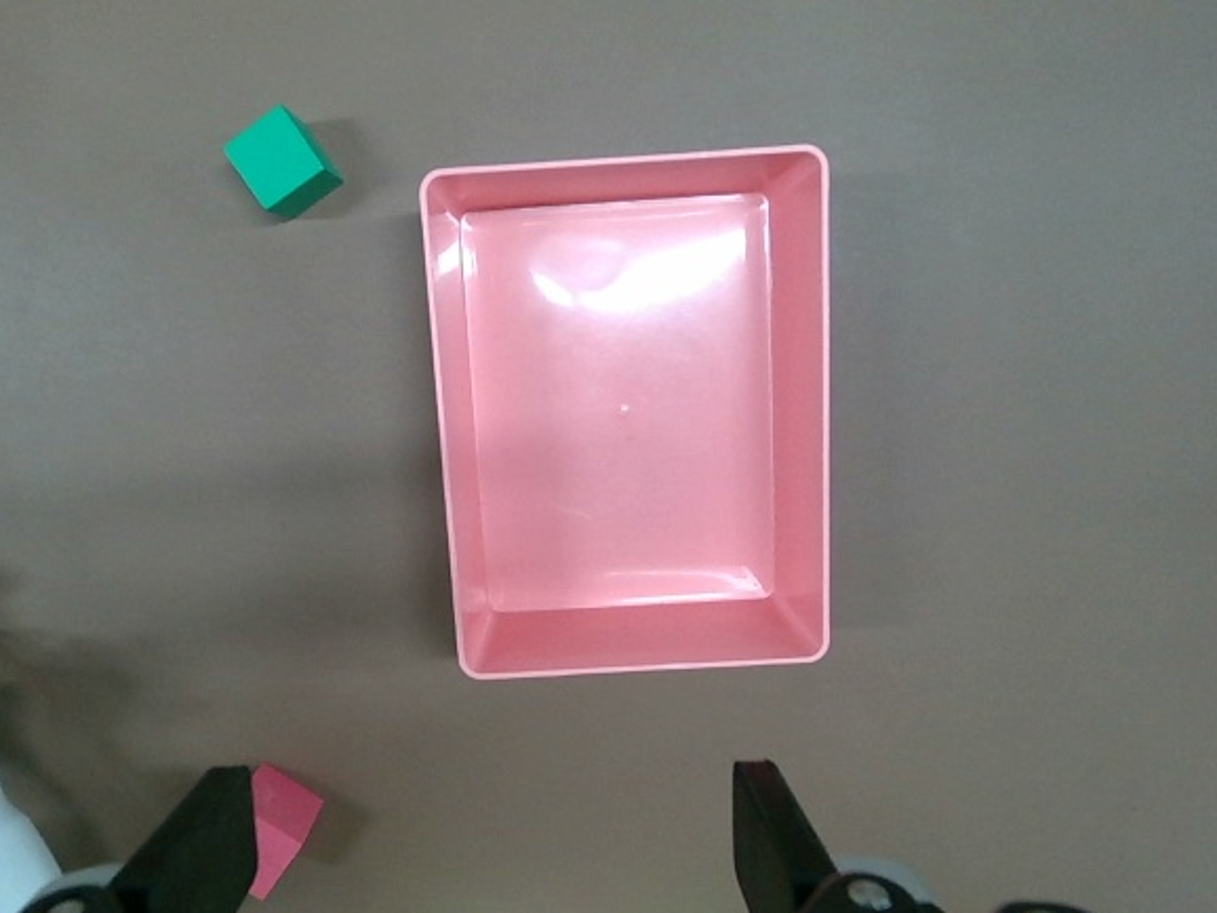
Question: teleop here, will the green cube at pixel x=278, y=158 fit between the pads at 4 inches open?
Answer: yes

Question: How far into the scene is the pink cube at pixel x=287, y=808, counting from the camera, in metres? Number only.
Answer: 0.631

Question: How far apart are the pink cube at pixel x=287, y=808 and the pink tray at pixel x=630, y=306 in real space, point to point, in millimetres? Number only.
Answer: 465

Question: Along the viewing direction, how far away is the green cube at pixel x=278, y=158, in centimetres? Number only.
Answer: 52.8

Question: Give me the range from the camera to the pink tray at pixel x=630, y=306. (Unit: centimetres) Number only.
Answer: 58.5

